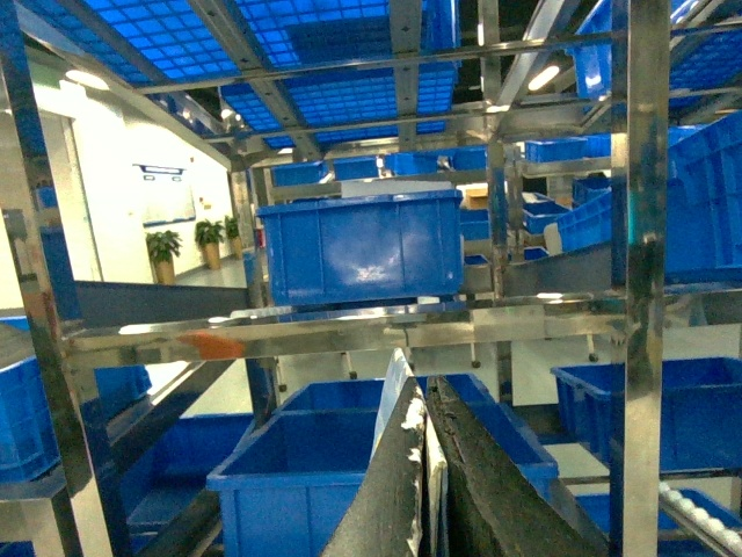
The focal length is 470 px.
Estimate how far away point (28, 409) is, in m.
0.640
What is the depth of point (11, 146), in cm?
49.3
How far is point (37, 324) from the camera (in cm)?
52.8
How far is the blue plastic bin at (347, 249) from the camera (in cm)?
80.2
